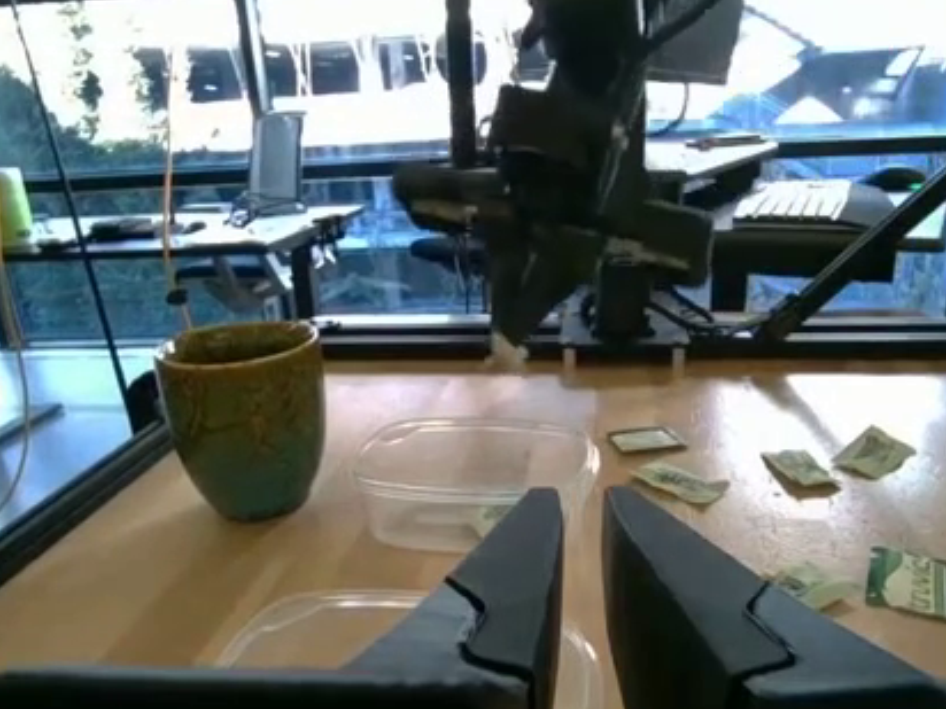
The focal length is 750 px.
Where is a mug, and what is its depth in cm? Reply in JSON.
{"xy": [237, 370], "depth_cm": 42.9}
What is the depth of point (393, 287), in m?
3.308
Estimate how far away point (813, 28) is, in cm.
282.0
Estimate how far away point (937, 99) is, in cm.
284.9
